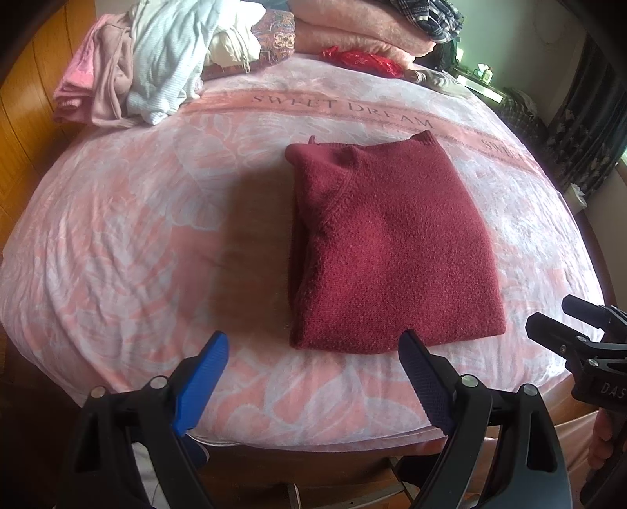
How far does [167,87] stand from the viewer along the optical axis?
0.34 metres

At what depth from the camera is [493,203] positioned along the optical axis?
327mm

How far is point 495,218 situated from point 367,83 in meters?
0.52

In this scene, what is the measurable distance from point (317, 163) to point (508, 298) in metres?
0.30

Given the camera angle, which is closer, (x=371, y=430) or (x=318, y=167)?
(x=371, y=430)

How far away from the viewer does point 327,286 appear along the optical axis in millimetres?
172

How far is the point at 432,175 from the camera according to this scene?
0.832ft

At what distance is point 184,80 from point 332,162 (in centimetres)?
44.3

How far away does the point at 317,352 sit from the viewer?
0.21 m

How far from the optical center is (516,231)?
1.000 feet

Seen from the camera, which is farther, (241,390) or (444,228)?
(444,228)

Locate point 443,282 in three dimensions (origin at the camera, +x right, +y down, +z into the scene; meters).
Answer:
(0.124, 0.016, 0.203)

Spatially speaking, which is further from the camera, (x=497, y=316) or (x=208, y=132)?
(x=208, y=132)

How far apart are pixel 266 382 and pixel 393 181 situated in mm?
238

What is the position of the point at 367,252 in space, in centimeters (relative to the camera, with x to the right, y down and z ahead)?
(4.5, -1.1, 19.2)

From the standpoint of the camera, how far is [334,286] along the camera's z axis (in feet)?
0.58

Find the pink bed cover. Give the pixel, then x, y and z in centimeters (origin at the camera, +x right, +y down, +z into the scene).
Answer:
(137, 234), at (-22.8, -4.0, 25.0)

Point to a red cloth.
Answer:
(361, 60)

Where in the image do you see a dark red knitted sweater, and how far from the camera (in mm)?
[387,250], 205 mm

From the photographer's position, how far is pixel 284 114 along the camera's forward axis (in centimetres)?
39.4
